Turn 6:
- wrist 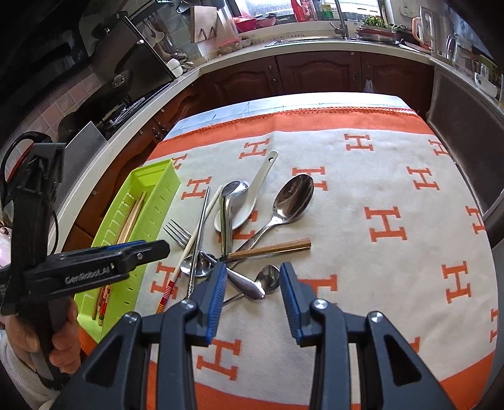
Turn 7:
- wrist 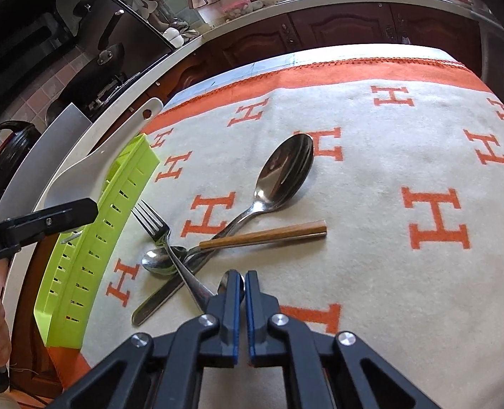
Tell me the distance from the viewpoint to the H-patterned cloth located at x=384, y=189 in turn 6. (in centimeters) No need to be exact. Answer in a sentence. In camera coordinates, the H-patterned cloth located at x=384, y=189 in turn 6 has a depth of 20 cm.
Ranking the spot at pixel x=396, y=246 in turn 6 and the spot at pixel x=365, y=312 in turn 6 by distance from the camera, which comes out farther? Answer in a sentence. Out of the spot at pixel x=396, y=246 in turn 6 and the spot at pixel x=365, y=312 in turn 6, the one further from the camera is the spot at pixel x=396, y=246 in turn 6.
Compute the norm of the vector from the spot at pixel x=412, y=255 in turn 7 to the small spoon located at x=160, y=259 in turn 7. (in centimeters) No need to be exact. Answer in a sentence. The Euclidean distance from the spot at pixel x=412, y=255 in turn 7 to the small spoon located at x=160, y=259 in turn 7 measures 18 cm.
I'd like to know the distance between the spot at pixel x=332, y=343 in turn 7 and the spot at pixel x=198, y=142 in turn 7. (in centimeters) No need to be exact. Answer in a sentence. The spot at pixel x=332, y=343 in turn 7 and the spot at pixel x=198, y=142 in turn 7 are 26 cm apart.
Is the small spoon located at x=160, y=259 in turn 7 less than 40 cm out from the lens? Yes
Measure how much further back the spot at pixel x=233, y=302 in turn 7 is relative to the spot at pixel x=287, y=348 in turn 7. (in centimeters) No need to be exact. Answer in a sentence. Relative to the camera, the spot at pixel x=233, y=302 in turn 7 is deeper than the spot at pixel x=287, y=348 in turn 7 by 3 cm.
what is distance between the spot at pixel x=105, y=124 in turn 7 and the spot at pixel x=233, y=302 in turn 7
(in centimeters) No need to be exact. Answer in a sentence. The Euclidean distance from the spot at pixel x=105, y=124 in turn 7 to the spot at pixel x=233, y=302 in turn 7 measures 51 cm.
